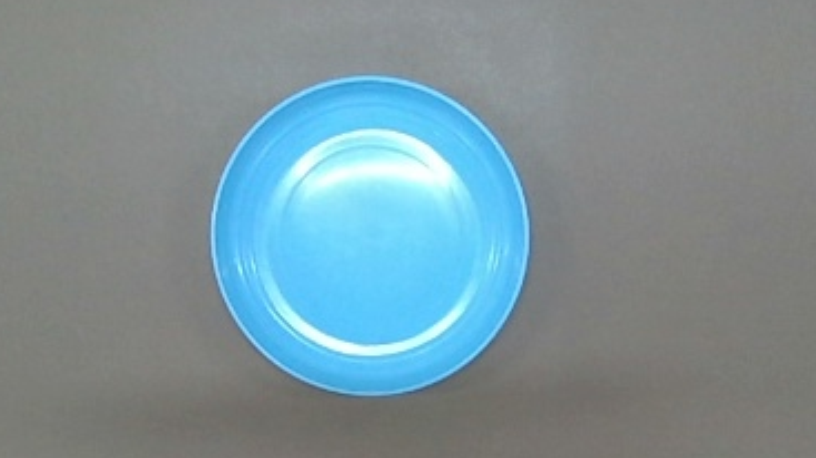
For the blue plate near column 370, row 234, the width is 20 centimeters.
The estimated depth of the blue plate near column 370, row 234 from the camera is 55 centimeters.
